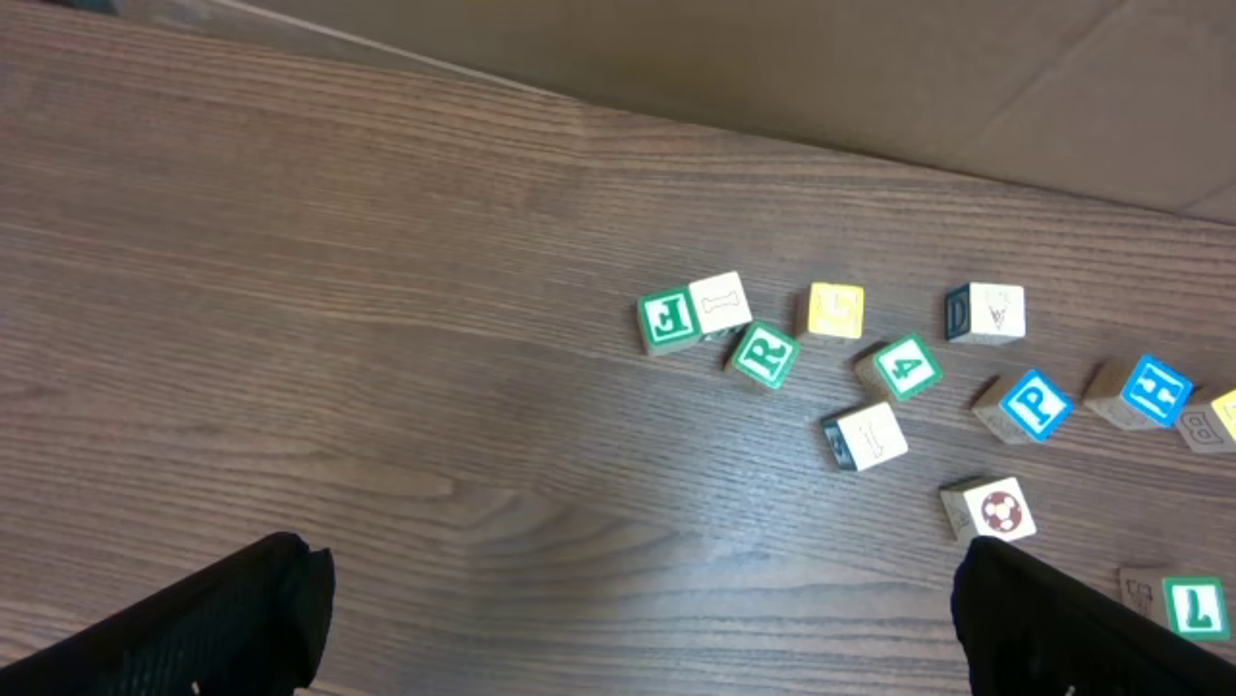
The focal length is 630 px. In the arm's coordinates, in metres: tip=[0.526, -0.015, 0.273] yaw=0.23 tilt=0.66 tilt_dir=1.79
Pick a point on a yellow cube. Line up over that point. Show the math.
Yellow cube: pixel (831, 308)
Spot straight below the gripper: (612, 505)
Error right in the picture ≈ 0.124 m
Error up in the picture ≈ 0.111 m
Picture right, in the arm's axes = (cos(yaw), sin(yaw)) = (cos(0.23), sin(0.23)) = (0.974, 0.228)
Picture up, in the arm's axes = (-sin(yaw), cos(yaw)) = (-0.228, 0.974)
Move = error right × picture right + error up × picture up = 0.124 × (0.974, 0.228) + 0.111 × (-0.228, 0.974) = (0.095, 0.136) m
Target = tip + move = (0.526, -0.015) + (0.095, 0.136) = (0.621, 0.121) m
Length of the move = √(0.095² + 0.136²) = 0.166 m
Lined up to begin with (within 0.02 m)? 0.166 ≥ 0.02, so no
